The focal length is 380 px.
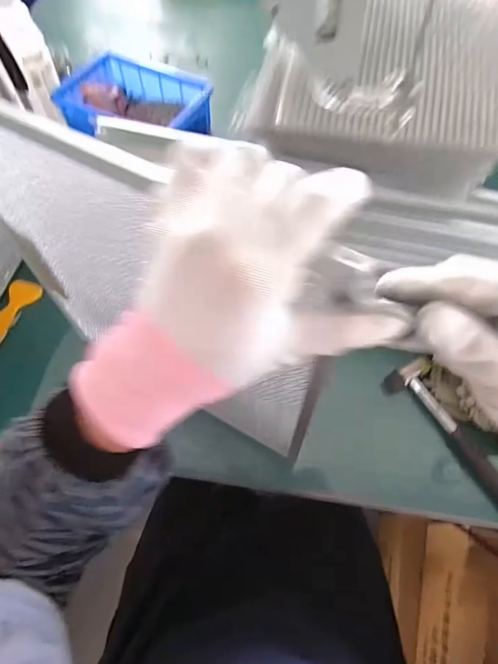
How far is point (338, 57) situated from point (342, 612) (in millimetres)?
593

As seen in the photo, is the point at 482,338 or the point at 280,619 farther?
the point at 280,619

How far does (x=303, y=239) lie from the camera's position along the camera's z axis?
147 millimetres

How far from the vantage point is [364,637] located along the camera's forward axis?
447 millimetres

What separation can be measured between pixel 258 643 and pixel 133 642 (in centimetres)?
15.2

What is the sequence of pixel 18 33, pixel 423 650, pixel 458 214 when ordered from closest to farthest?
pixel 458 214 → pixel 18 33 → pixel 423 650

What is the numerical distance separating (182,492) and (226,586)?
13.5cm

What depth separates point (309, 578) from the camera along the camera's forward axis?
0.49 m

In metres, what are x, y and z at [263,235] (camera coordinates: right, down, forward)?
(0.006, -0.035, 0.141)

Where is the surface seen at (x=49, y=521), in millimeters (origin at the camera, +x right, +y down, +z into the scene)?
(-113, 108, 208)

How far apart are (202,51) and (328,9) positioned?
0.79 meters

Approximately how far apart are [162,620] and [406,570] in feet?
2.25

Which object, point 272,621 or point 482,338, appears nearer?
point 482,338

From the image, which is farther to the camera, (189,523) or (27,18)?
(27,18)

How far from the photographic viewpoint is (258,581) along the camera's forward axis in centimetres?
48.6

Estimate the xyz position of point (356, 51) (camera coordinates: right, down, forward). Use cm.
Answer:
(7.4, -19.1, 27.1)

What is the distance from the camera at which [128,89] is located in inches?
31.22

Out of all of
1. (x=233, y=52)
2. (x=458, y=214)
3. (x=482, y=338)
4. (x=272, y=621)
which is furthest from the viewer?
(x=233, y=52)

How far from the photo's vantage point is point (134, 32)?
3.071ft

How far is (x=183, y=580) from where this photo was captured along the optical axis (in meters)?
0.46

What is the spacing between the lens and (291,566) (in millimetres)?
496

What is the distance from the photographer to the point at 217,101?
87.2 centimetres

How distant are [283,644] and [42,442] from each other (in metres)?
0.44
